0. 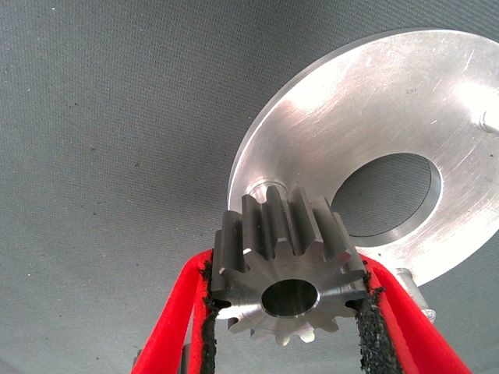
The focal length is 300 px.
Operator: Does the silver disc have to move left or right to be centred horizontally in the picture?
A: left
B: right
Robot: A
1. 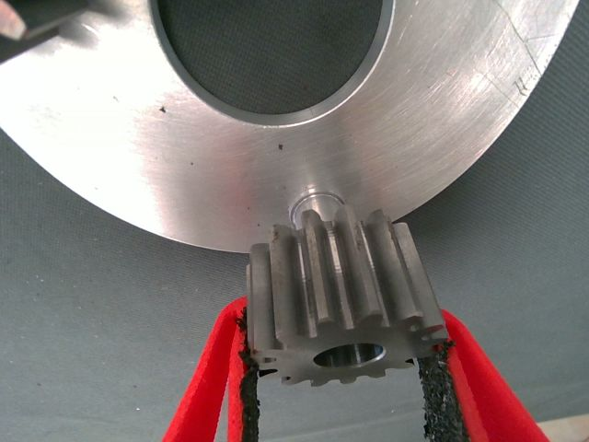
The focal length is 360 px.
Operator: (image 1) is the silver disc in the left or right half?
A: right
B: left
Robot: B
